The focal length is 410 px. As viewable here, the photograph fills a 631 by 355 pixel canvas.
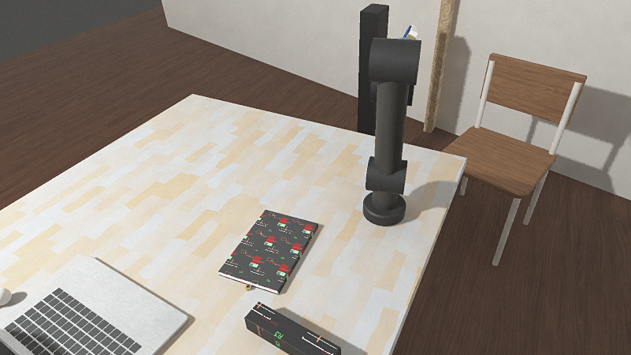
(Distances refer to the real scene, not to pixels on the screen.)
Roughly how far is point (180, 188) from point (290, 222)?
35.4 cm

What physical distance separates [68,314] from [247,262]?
36.0 cm

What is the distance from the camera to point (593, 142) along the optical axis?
229.5cm

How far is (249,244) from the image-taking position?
3.133 ft

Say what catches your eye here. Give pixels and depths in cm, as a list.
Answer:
- laptop (79, 330): 79.8 cm
- book (269, 252): 93.2 cm
- box (294, 339): 73.0 cm

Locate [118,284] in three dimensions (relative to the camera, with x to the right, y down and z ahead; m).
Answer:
(-0.419, 0.227, 0.881)

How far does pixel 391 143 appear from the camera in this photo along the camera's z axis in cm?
86.4

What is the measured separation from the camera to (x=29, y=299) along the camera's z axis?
86.2 cm

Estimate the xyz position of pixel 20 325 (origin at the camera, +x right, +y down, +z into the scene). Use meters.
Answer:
(-0.573, 0.288, 0.812)

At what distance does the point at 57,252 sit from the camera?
3.220 feet

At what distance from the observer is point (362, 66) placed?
2.048 metres

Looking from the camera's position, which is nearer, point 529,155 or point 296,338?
point 296,338

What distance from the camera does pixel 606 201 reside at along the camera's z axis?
7.537 ft

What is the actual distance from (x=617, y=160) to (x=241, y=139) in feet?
7.042

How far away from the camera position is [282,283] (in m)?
0.862

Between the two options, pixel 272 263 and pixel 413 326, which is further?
pixel 413 326

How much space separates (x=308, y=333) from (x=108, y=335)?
1.257 ft
